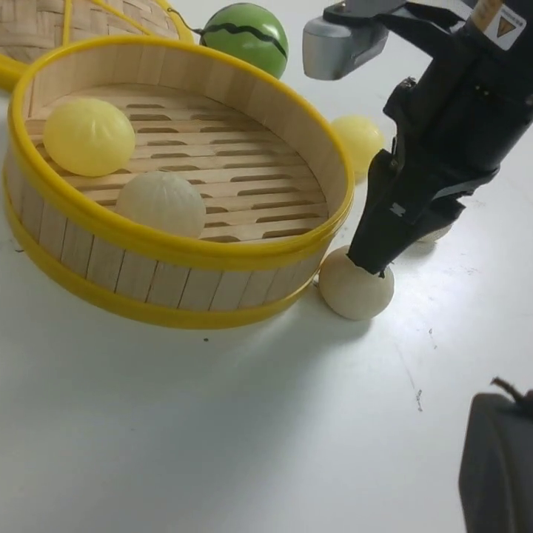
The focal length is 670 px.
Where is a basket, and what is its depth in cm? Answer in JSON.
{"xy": [231, 132], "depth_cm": 50.6}
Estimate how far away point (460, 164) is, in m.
0.351
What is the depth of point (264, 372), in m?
0.393
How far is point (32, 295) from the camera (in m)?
0.380
